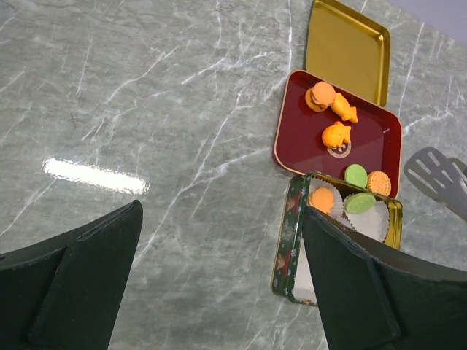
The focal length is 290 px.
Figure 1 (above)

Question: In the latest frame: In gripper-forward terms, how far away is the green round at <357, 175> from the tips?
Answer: 0.215 meters

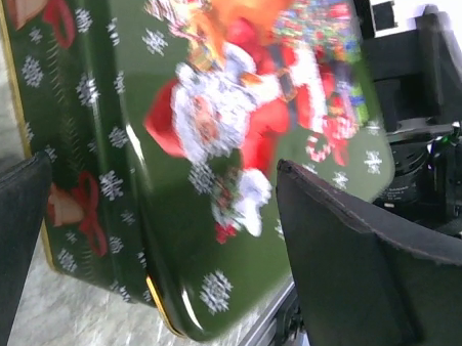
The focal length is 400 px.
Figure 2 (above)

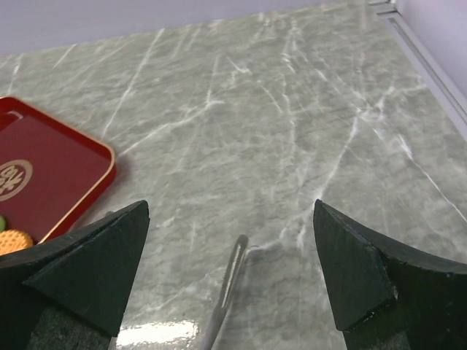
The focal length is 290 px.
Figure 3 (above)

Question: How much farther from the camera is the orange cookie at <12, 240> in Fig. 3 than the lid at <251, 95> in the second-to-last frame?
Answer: 0.083 meters

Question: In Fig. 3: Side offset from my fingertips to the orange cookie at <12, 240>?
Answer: left: 0.203 meters

